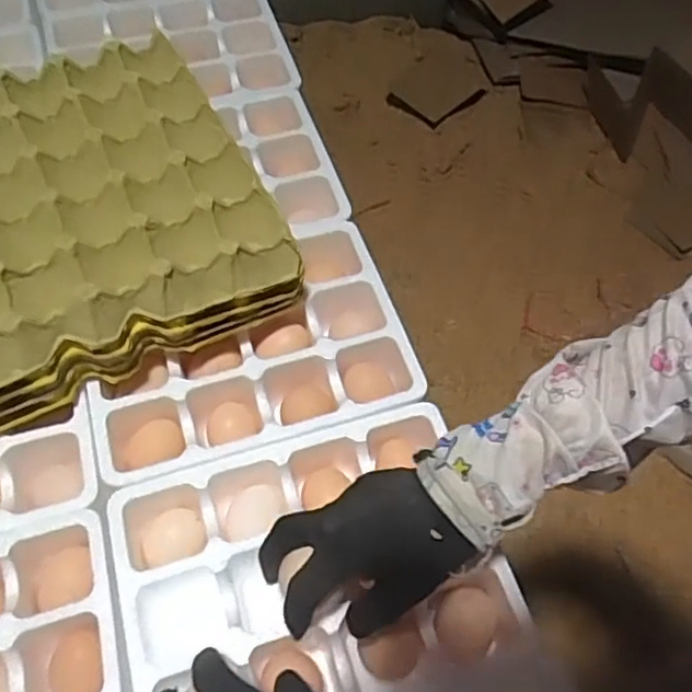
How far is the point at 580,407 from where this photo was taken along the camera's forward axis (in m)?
0.352

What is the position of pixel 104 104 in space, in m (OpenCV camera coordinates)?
(-0.203, -0.203, 0.570)

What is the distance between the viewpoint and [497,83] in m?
1.945

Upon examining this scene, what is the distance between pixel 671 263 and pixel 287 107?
1254 mm

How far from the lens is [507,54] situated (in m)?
1.952

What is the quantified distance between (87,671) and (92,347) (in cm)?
20.8

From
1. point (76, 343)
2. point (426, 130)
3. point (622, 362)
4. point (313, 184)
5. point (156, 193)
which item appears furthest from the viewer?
point (426, 130)

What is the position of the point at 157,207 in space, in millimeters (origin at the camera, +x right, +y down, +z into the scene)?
(-148, -108, 530)

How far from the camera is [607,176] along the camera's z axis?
1.774 m

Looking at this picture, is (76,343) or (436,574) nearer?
(436,574)

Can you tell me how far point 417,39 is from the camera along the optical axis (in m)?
1.979

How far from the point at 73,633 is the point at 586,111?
1.907 m

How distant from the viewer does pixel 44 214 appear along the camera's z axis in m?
0.496

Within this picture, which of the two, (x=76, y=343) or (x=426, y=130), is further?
(x=426, y=130)

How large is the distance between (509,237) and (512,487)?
1.396 m

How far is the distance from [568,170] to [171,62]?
56.96 inches

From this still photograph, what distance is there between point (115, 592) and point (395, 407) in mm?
225

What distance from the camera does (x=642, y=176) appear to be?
176.3 centimetres

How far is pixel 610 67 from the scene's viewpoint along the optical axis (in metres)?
1.964

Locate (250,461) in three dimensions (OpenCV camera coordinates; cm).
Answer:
(-6.8, 8.1, 47.7)

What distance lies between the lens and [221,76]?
28.36 inches

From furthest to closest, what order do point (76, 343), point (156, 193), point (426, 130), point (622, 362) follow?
point (426, 130) → point (156, 193) → point (76, 343) → point (622, 362)

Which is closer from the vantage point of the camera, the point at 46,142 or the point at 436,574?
the point at 436,574
